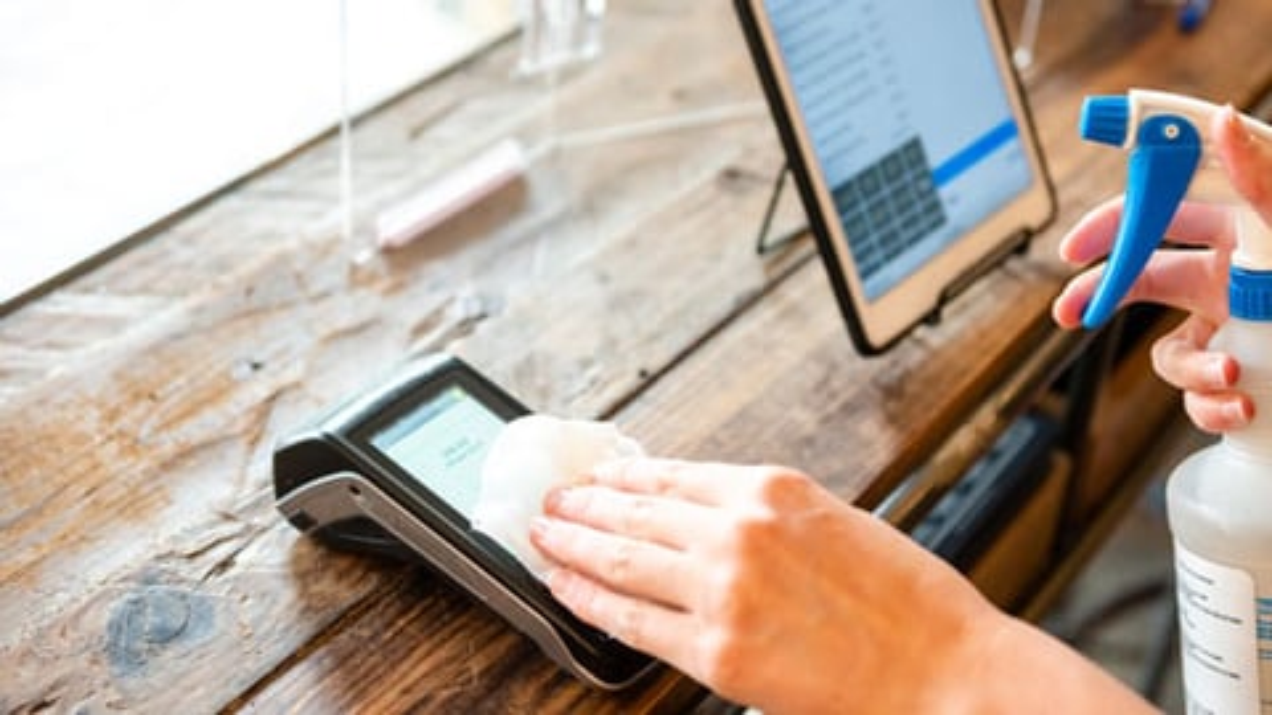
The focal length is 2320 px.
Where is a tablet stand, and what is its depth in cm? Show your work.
Position in the image: (769, 218)
Edges: (769, 252), (783, 162)
Size in pixels = sqrt((783 - 769)^2 + (252 - 162)^2) = 91 px
Real size ≈ 4.4 cm
Depth = focal length * real size / size in pixels = 2320 * 4.4 / 91 = 112.2 cm
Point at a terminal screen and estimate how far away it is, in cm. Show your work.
Position in the image: (443, 446)
Edges: (412, 409), (480, 485)
Size in pixels = sqrt((480 - 412)^2 + (485 - 409)^2) = 102 px
Real size ≈ 4.0 cm
Depth = focal length * real size / size in pixels = 2320 * 4.0 / 102 = 91.0 cm
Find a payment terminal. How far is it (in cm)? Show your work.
Position in the image: (430, 501)
Edges: (332, 411), (629, 684)
Size in pixels = sqrt((629 - 332)^2 + (684 - 411)^2) = 403 px
Real size ≈ 15.6 cm
Depth = focal length * real size / size in pixels = 2320 * 15.6 / 403 = 89.8 cm
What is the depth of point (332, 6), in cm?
109.0
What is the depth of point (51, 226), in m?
1.03
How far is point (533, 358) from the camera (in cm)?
103.5
